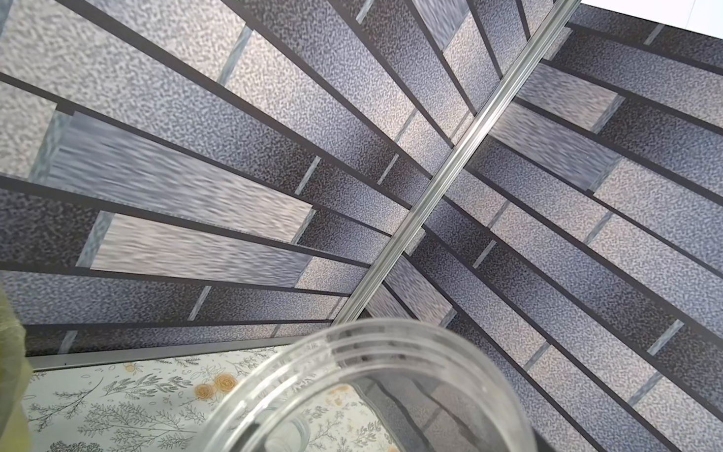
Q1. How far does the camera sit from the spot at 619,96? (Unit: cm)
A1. 62.7 centimetres.

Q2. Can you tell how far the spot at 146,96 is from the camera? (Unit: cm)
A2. 38.4 centimetres.

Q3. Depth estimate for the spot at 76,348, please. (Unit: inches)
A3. 19.1 inches.

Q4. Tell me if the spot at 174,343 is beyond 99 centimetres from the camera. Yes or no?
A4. No.

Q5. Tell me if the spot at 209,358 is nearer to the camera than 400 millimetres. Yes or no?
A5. No.

